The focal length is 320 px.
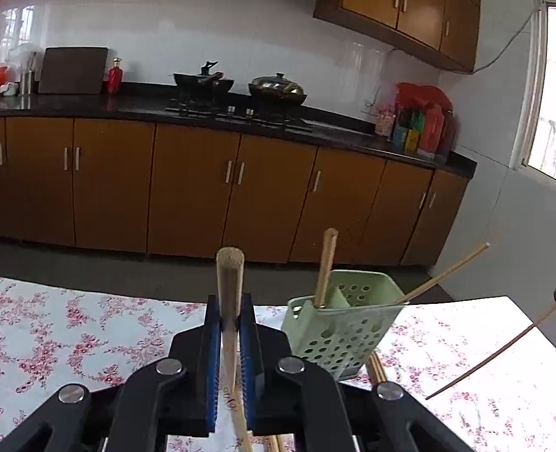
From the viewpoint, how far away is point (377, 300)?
381mm

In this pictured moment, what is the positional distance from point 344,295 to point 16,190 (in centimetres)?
155.3

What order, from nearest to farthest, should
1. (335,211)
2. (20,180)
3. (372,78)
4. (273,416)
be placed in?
1. (273,416)
2. (20,180)
3. (335,211)
4. (372,78)

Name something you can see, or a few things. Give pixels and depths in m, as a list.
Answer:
- pale green perforated utensil holder [339,328]: 0.323 m
- wooden chopstick [230,302]: 0.112 m

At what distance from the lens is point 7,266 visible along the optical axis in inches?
44.44

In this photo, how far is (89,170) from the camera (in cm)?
122.6

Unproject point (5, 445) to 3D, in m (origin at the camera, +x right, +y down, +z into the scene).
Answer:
(-0.056, 0.049, 0.036)

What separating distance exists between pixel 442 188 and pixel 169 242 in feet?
5.376

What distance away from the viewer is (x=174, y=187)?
4.546 ft

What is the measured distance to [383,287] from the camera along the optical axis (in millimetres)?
379

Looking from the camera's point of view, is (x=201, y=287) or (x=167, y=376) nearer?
(x=167, y=376)

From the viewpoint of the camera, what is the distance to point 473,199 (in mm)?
1821

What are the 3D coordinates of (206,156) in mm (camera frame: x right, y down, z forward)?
(-311, -311, 1359)

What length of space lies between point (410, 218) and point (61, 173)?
1925 millimetres

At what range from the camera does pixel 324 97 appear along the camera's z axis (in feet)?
6.367

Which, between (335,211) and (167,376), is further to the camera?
(335,211)

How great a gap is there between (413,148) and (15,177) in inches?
92.64

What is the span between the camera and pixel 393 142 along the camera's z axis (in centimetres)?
203.3
